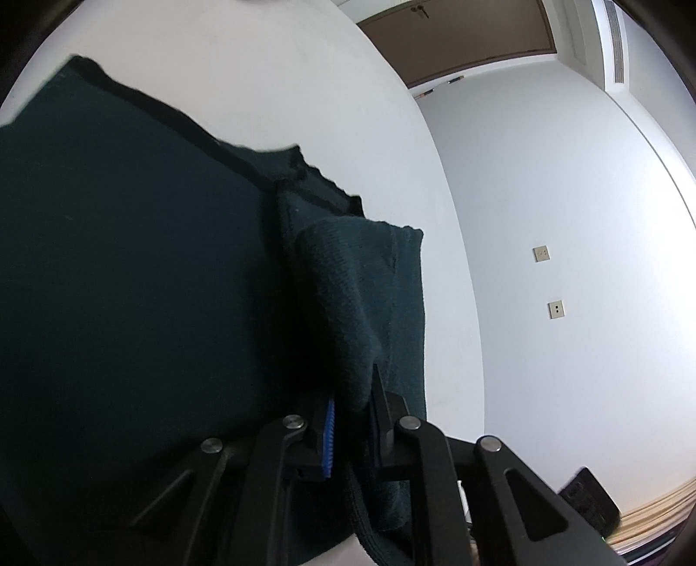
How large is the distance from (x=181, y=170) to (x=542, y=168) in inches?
73.92

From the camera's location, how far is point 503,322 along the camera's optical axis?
1269 mm

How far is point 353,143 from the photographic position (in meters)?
0.298

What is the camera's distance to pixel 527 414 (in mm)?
1107

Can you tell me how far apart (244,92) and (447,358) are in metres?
0.461

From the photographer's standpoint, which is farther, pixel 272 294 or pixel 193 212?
pixel 272 294

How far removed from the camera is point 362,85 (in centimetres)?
40.2

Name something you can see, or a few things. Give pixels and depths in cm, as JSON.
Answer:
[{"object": "dark green garment", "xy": [131, 283], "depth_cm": 7.8}, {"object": "white bed", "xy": [305, 87], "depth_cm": 23.2}]

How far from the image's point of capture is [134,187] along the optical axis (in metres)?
0.080

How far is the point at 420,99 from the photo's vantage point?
187.3cm

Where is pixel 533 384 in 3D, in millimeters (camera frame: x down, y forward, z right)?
(446, 1114, 987)

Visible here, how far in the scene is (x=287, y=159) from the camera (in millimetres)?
170

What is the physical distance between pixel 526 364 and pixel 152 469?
1524mm

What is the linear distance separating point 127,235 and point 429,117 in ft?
7.954

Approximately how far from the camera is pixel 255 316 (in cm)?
12.2

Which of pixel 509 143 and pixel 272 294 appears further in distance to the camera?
pixel 509 143

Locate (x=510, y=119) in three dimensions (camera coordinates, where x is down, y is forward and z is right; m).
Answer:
(-1.343, 1.344, 1.195)

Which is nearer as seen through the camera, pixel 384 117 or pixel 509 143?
pixel 384 117
